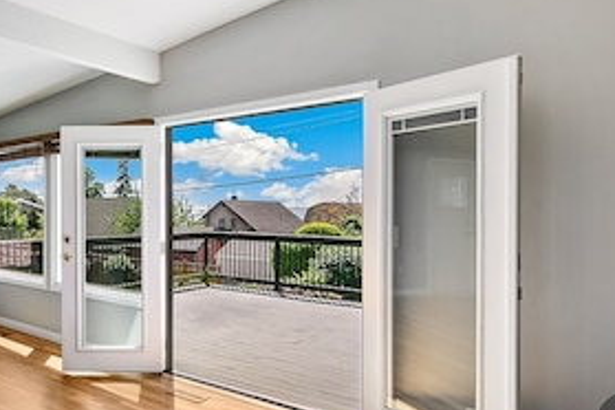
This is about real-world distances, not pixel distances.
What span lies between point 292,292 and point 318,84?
469cm

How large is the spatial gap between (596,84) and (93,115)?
3478mm

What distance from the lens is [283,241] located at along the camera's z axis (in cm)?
769

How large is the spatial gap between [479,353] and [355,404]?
1274 mm

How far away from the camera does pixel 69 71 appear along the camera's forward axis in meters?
4.30

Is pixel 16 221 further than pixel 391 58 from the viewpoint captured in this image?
Yes

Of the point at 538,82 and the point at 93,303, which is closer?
the point at 538,82

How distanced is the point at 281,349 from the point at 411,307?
216cm

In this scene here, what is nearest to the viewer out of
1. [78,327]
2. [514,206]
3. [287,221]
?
[514,206]

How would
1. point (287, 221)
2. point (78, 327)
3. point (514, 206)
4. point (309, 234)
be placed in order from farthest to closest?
point (287, 221) > point (309, 234) > point (78, 327) > point (514, 206)

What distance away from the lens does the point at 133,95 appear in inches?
170

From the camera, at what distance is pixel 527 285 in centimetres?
273

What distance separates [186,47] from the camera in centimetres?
405

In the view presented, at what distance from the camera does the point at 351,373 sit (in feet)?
14.1

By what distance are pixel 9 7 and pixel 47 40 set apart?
28 centimetres

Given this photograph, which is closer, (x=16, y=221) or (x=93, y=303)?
(x=93, y=303)

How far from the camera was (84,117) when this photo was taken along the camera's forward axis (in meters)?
4.63

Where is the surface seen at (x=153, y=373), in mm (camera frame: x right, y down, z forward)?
(-1172, 1292, 3930)

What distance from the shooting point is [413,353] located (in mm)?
2970

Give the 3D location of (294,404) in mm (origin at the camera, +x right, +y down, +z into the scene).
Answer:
(-93, 1297, 3504)

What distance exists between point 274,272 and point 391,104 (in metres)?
5.08

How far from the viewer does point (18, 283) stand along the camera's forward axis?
5067mm

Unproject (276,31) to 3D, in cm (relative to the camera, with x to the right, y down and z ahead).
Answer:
(-24, -102, 360)
